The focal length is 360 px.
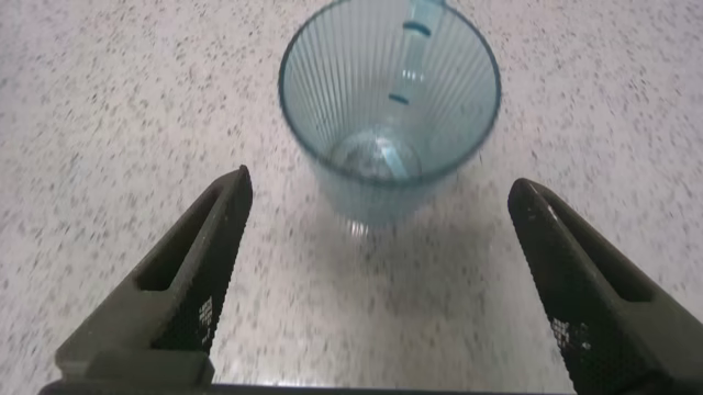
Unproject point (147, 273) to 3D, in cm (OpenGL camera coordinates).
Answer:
(-4.6, -1.7, -8.1)

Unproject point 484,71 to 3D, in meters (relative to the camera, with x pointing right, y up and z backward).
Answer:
(0.053, 0.051, -0.139)

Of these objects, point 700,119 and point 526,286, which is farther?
point 700,119

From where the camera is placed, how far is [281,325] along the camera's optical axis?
21.2cm

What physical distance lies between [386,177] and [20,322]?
0.793 feet

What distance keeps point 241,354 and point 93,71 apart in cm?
23.0

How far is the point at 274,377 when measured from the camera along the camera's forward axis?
205 mm

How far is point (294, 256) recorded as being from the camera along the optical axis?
223 millimetres

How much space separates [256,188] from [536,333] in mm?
195

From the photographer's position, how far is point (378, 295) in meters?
0.217

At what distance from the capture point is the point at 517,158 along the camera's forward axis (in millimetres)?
240

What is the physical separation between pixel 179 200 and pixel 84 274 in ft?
0.240

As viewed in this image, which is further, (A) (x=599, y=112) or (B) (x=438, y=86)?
(A) (x=599, y=112)

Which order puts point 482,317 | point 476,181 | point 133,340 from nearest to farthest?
point 133,340 → point 482,317 → point 476,181

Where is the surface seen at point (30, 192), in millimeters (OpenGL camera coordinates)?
(-213, 6, -236)

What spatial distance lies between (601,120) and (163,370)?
0.293 m

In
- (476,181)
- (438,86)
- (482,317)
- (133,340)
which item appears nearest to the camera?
(133,340)

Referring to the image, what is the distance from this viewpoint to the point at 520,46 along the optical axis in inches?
10.38

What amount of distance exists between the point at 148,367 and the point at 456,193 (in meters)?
0.204

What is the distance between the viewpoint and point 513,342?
0.209m

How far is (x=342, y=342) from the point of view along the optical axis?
0.688ft

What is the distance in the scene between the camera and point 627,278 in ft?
0.265
